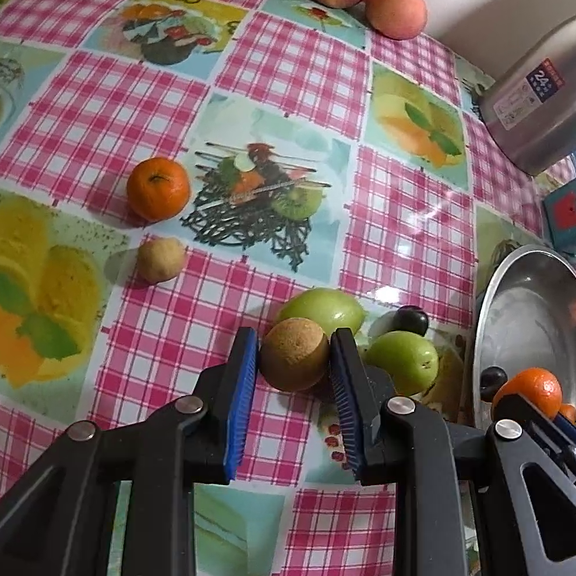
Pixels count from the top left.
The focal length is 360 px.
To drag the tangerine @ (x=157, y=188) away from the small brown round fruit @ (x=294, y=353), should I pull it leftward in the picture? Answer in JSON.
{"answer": "yes"}
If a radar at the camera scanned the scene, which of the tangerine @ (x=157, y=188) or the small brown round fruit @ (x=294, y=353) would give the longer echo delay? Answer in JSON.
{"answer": "the tangerine"}
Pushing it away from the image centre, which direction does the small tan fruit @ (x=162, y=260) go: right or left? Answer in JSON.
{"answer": "left"}
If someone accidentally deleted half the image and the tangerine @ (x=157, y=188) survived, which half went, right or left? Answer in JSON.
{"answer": "right"}
